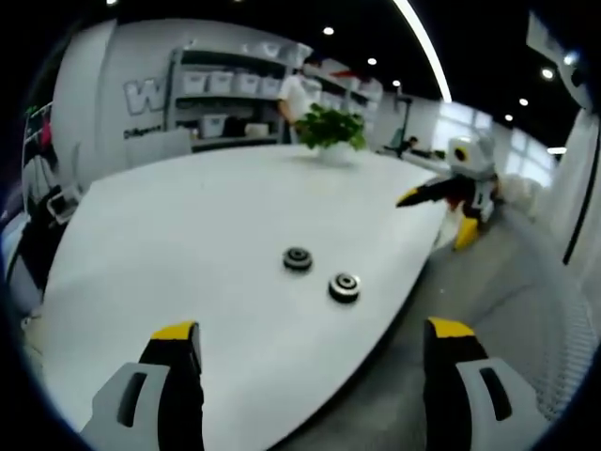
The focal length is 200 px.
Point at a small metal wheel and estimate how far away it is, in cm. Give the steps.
Location: (345, 287)
Edges: (344, 272), (344, 303)
Apparent span = 303 - 272 = 31 px
Real span ≈ 4.1 cm
Depth = focal length · real span / apparent span = 200 · 4.1 / 31 = 26.5 cm
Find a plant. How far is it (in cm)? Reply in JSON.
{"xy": [324, 127], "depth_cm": 82.7}
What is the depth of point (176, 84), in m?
1.237
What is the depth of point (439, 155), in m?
2.987
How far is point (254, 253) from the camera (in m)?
0.312
